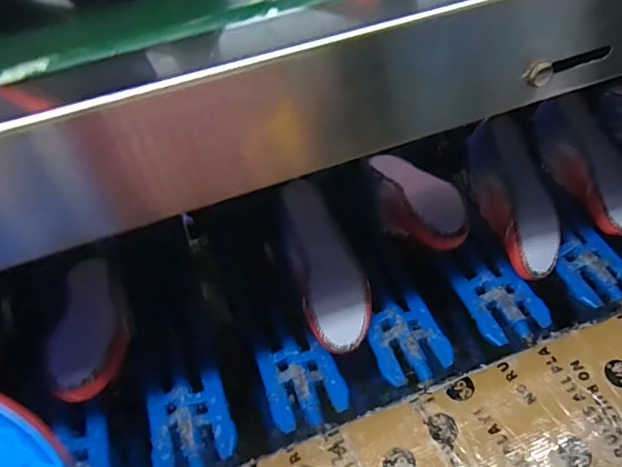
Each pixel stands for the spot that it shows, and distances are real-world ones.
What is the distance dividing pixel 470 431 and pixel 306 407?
19.5cm

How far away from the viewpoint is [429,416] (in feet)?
1.632

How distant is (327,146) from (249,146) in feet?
0.528

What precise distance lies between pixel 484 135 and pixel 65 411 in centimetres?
66.9

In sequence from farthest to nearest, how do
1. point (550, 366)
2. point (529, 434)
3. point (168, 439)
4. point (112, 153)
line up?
point (112, 153) > point (168, 439) > point (550, 366) > point (529, 434)

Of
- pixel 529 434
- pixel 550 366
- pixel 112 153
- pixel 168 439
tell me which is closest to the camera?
pixel 529 434

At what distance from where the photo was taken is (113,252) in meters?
0.718

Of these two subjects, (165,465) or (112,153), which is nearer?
(165,465)

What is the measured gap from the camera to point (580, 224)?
696 millimetres

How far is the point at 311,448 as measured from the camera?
50.0 centimetres

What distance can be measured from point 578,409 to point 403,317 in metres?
0.239

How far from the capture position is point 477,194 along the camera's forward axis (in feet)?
2.357

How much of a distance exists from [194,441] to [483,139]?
56.3cm

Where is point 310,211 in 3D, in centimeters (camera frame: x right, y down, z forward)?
(0.4, -2.5, 65.7)

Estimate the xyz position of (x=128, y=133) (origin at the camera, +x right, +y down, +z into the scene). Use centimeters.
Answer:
(-19.9, -10.7, 61.6)

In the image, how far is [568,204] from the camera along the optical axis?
71.2 cm

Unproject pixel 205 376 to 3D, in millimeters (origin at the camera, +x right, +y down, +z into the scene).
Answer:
(-131, 184, 628)

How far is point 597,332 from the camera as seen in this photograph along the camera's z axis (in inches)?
20.83

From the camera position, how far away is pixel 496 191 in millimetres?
677

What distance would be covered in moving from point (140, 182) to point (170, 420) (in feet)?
0.975

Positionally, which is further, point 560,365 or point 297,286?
point 297,286

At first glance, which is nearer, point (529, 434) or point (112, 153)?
point (529, 434)

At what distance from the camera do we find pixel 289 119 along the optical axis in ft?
2.165
